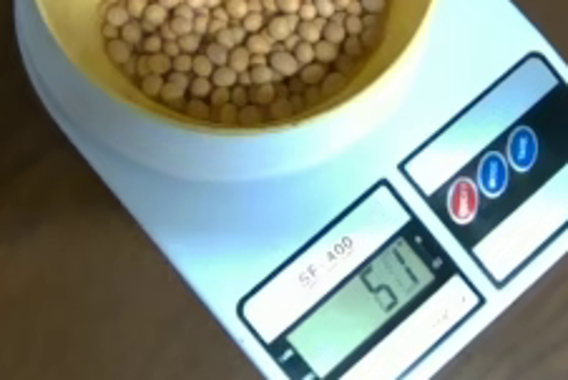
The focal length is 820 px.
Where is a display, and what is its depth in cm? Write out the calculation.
Pixel: (393, 278)
Opposite edges: (303, 359), (419, 255)
Span in the image = √((419 − 303)² + (359 − 255)²) = 156 px
True span ≈ 5.2 cm
Depth = focal length × true span ÷ span in the image = 820 × 5.2 ÷ 156 = 27.3 cm
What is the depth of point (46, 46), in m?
0.225
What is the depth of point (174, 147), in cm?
23.5
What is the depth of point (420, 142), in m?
0.284
